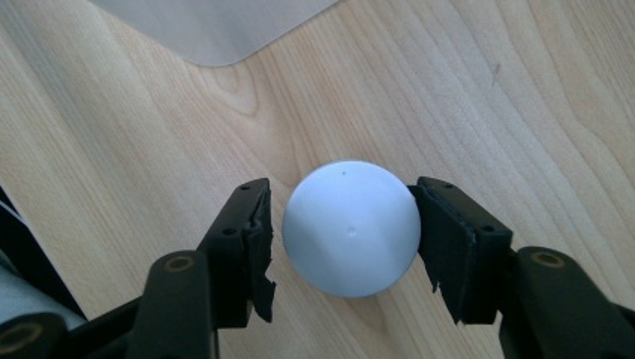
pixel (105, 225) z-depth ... 0.15 m.
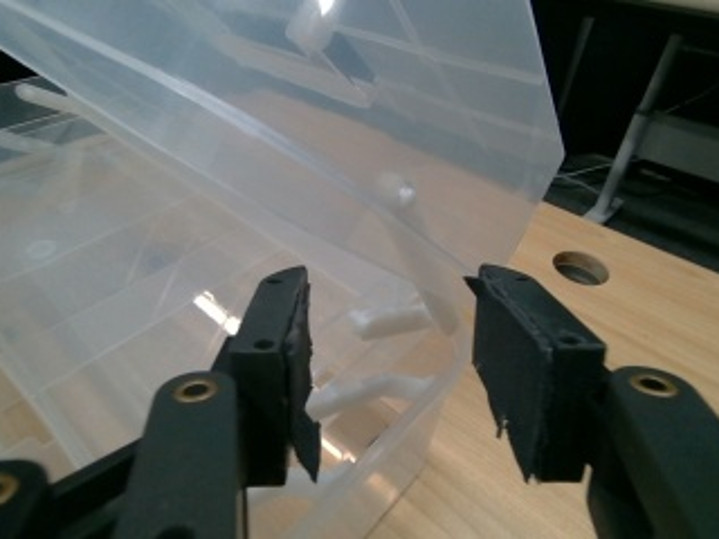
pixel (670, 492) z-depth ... 0.05 m.
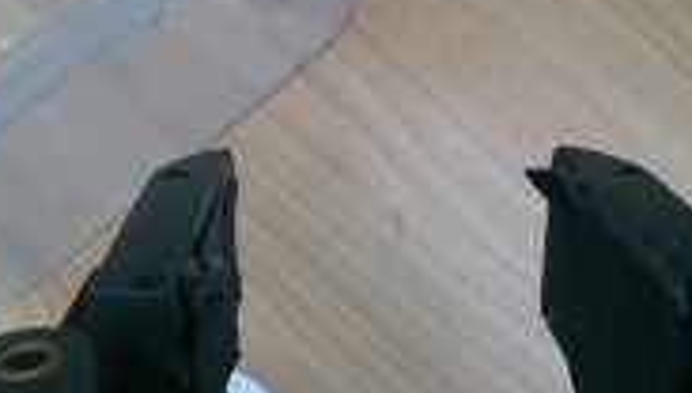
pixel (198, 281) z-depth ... 0.08 m.
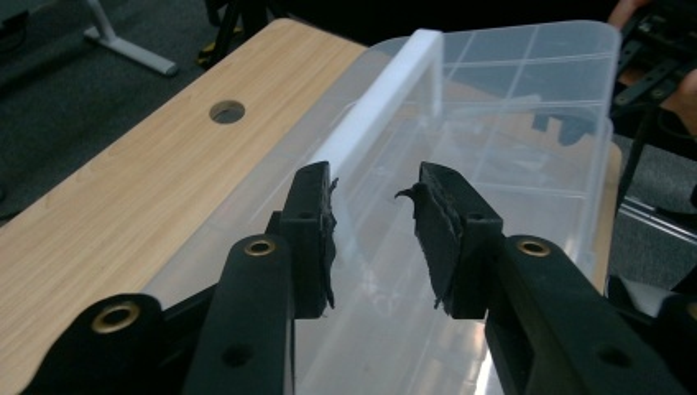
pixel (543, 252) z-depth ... 0.07 m.
